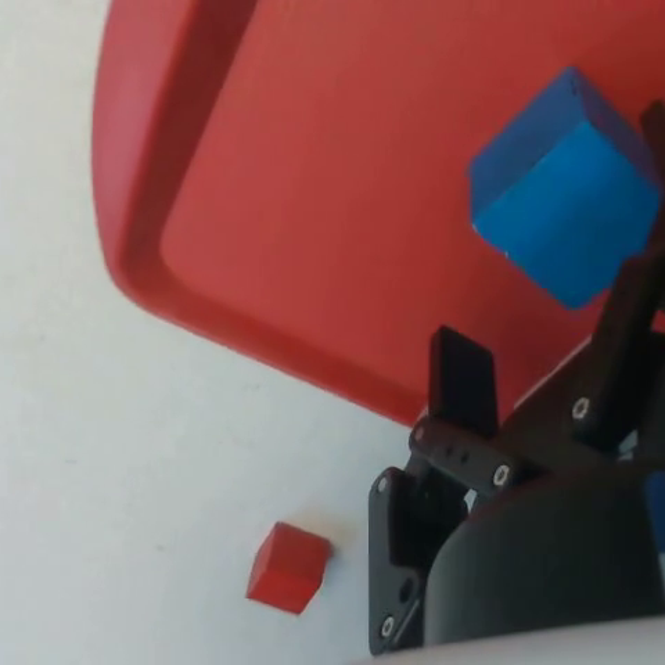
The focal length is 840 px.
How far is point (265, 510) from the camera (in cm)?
42.5
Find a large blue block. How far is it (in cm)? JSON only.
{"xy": [564, 183], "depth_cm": 25.6}
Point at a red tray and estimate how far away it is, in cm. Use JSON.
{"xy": [287, 144], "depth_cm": 30.4}
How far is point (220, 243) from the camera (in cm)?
32.9
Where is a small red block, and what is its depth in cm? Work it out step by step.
Position in the image: (293, 554)
Opposite edges: (275, 607), (303, 530)
Apparent size = sqrt((303 - 275)**2 + (607 - 530)**2) = 82 px
Physical size ~ 3.9 cm
Depth = focal length * physical size / apparent size = 840 * 3.9 / 82 = 40.0 cm
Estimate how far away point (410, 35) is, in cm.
27.9
